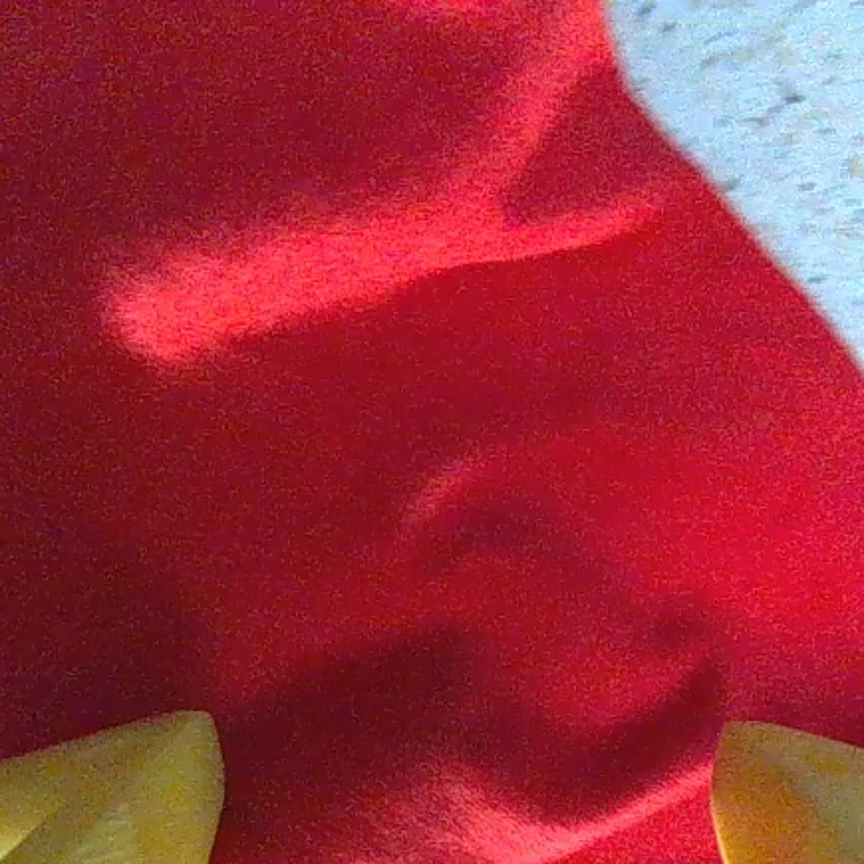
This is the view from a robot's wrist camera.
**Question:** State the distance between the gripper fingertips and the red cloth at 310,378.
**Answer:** 50 millimeters

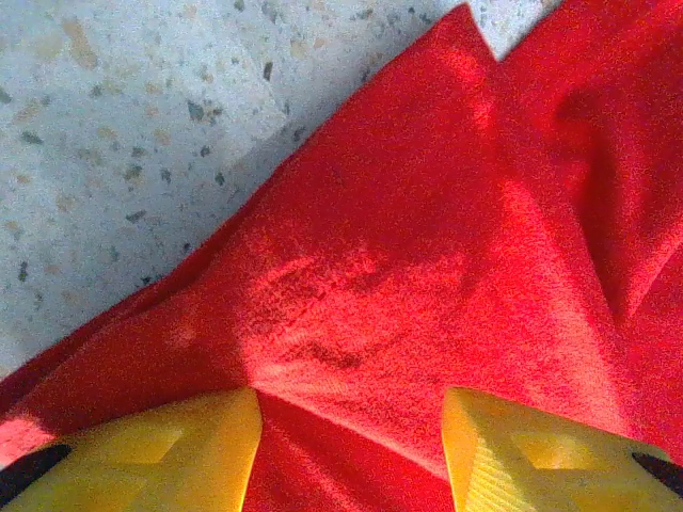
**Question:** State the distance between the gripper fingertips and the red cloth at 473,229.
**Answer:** 52 millimeters

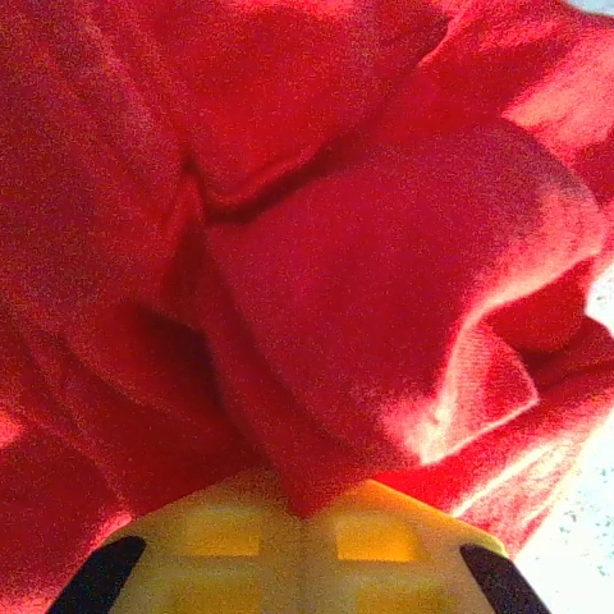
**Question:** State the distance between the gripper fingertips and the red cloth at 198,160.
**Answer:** 65 millimeters

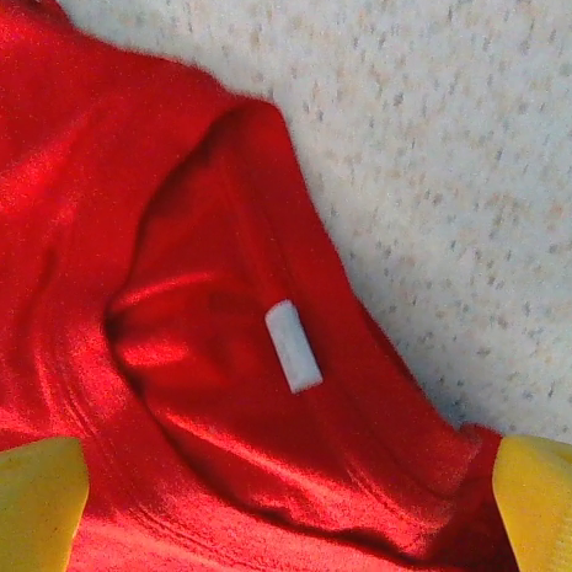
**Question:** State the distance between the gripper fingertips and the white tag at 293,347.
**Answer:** 60 millimeters

